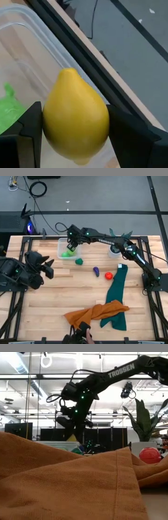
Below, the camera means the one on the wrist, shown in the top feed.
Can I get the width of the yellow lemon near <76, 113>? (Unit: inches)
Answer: about 1.8 in
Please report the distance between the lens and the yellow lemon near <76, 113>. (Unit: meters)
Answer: about 0.085 m
